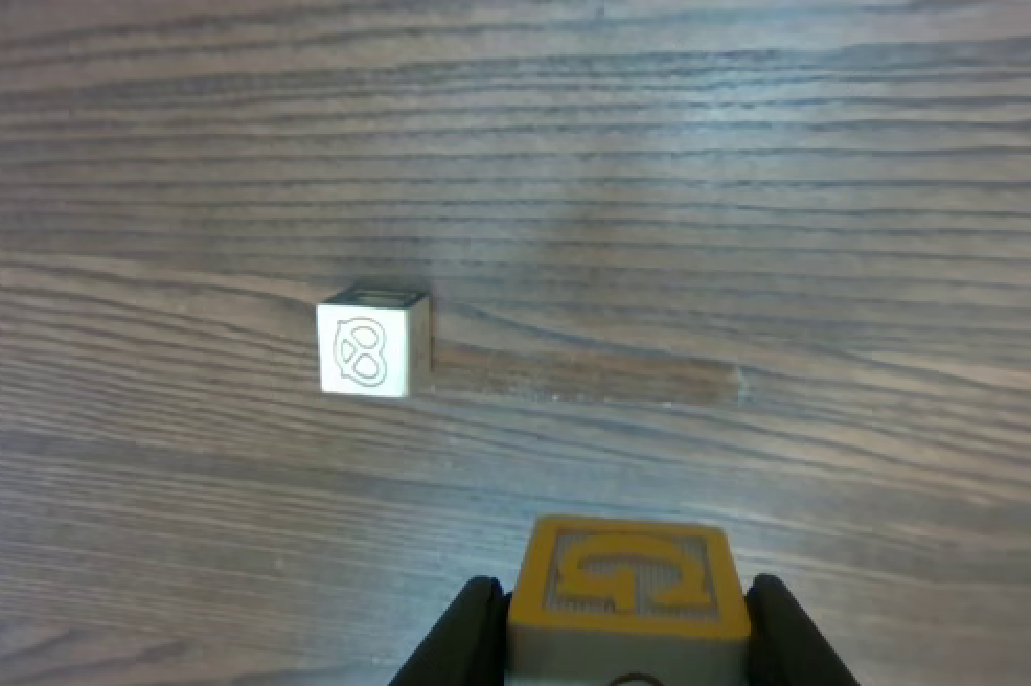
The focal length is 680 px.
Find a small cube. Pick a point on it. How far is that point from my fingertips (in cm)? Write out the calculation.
Where the fingertips would meet: at (599, 618), depth ≈ 9.5 cm
Small cube: at (375, 337), depth ≈ 22.2 cm
Ahead = object depth - fingertip depth = 22.2 - 9.5 = 12.7 cm
Right of the fingertips ≈ -7.4 cm
Down from the fingertips ≈ -4.7 cm
Straight-line distance = sqrt(ahead^2 + right^2 + down^2) = sqrt(12.7^2 + (-7.4)^2 + (-4.7)^2) = 15.4 cm
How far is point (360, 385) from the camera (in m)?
0.23
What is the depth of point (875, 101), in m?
0.23
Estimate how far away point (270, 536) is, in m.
0.28
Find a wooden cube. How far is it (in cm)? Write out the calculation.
Position in the image: (630, 615)
Edge pixels: (508, 633), (744, 643)
Apparent size = sqrt((744 - 508)^2 + (643 - 633)^2) = 236 px
Physical size ≈ 2.7 cm
Depth = focal length * physical size / apparent size = 680 * 2.7 / 236 = 7.8 cm
